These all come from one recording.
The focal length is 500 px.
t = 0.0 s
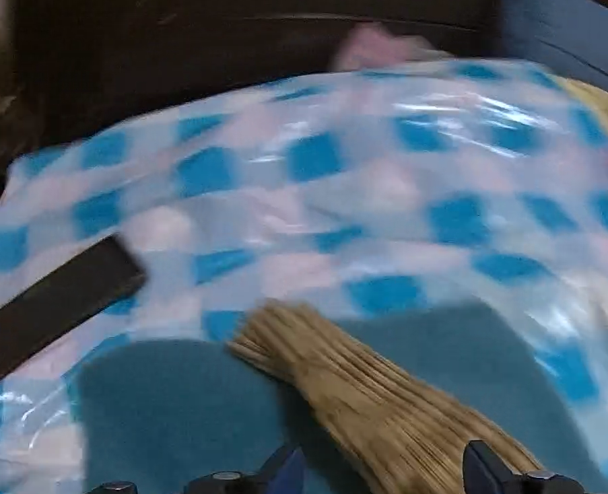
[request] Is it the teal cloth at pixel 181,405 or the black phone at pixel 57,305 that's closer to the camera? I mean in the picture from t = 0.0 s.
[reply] The teal cloth
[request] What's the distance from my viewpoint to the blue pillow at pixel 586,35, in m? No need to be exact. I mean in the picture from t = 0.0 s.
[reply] 0.68 meters
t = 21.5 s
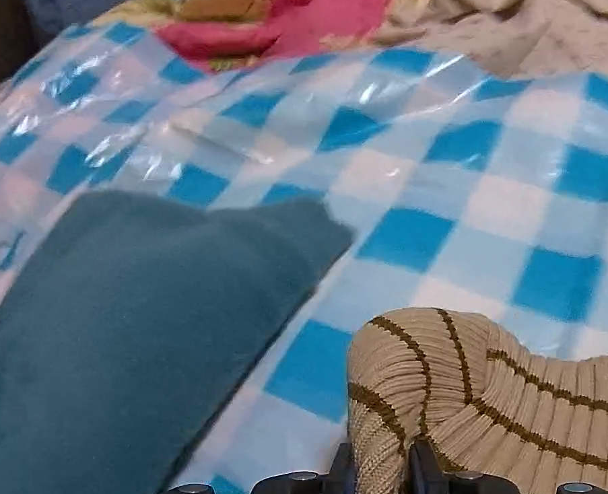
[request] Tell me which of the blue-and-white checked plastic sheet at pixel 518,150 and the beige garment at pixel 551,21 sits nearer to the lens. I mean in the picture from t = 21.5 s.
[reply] The blue-and-white checked plastic sheet
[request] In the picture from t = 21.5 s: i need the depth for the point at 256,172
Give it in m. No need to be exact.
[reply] 0.47 meters
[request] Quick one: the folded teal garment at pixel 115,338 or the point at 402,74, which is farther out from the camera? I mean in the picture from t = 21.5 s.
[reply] The point at 402,74
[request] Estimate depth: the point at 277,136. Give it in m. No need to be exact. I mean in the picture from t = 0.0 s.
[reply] 0.52 meters
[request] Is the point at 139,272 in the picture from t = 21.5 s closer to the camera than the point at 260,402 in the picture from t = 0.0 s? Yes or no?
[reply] No
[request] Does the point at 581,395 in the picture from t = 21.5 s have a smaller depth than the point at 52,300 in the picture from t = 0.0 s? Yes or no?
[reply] Yes
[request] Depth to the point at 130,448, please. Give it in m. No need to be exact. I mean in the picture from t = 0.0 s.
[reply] 0.24 meters
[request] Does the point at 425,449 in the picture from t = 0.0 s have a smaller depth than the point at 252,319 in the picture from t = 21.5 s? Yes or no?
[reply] Yes
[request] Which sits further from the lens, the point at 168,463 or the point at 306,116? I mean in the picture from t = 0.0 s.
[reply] The point at 306,116
